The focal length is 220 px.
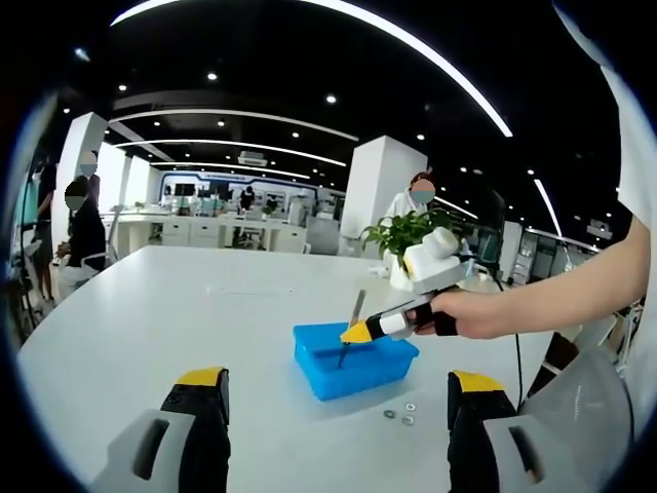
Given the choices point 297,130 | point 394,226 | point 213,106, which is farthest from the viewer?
point 297,130

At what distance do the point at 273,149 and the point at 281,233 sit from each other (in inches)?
115.68

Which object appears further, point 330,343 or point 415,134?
point 415,134

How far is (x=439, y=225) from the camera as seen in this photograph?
0.74 m

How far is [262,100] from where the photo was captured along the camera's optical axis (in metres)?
2.37

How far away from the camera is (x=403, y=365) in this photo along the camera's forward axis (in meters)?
0.30

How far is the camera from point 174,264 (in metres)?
0.62

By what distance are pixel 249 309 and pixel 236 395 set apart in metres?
0.26

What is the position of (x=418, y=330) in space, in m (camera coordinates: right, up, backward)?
(0.105, -0.085, -0.271)

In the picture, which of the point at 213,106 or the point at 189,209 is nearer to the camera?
the point at 213,106

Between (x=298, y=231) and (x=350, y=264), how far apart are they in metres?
1.73

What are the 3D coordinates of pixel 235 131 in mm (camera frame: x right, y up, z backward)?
(-2143, 2776, -3424)

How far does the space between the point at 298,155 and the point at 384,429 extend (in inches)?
210.73

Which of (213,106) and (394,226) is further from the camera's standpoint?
(213,106)

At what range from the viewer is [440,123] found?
2.28m

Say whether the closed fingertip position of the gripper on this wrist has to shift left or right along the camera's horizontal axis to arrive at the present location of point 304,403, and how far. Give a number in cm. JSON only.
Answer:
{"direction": "left", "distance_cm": 4.9}

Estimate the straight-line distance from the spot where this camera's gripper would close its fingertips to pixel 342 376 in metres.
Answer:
0.15

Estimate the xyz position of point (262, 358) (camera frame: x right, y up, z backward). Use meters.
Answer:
(-0.124, -0.146, -0.307)

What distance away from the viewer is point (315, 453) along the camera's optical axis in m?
0.16

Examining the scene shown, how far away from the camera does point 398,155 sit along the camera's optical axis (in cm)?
298.3

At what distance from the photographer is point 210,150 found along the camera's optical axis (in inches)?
160.10

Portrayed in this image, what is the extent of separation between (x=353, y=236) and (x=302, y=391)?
3.27 m

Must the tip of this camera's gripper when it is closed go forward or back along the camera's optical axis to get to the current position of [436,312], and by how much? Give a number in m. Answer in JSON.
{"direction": "forward", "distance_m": 0.128}

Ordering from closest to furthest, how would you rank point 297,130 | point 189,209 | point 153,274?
point 153,274, point 297,130, point 189,209

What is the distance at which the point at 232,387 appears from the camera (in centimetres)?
23.0

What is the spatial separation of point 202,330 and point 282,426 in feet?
0.81

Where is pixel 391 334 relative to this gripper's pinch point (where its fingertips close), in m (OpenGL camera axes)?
(0.061, -0.025, -0.141)
